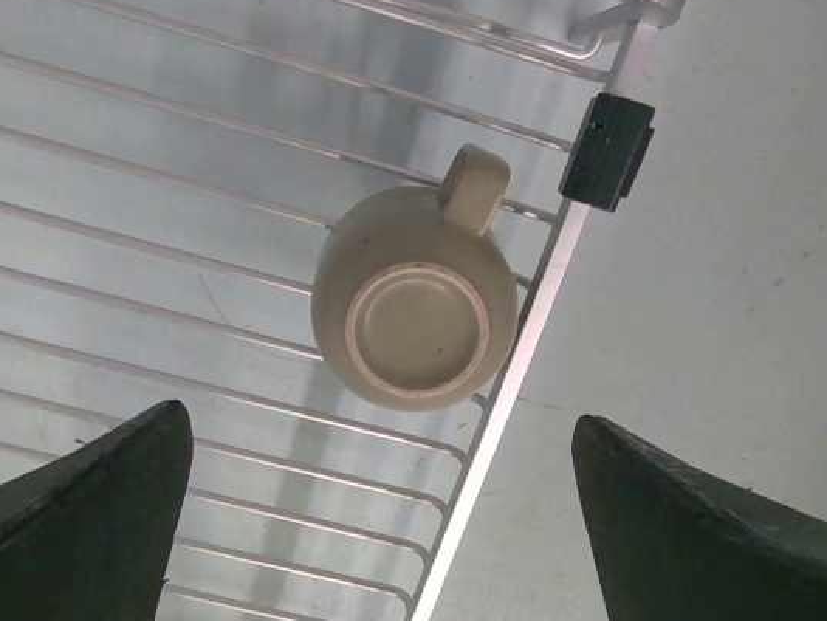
Counting only the direction the gripper points, the dish rack located at (51, 161) is ahead of the jaw tips by 147 mm.
For the fingertips to be even with the beige cup located at (417, 301), the arm must advance 46 mm.
The side-to-side move that centers the gripper on the dish rack located at (51, 161) is 132 mm to the left.
Relative to my fingers, the beige cup located at (417, 301) is on my right.
